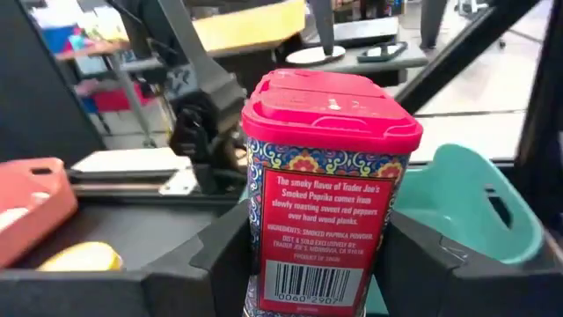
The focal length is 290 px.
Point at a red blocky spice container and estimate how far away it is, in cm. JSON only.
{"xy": [335, 136], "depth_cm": 6.6}
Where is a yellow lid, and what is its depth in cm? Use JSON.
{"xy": [91, 255], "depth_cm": 18.1}
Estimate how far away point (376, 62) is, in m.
0.667
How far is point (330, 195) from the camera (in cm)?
7.4
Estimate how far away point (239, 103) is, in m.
0.355
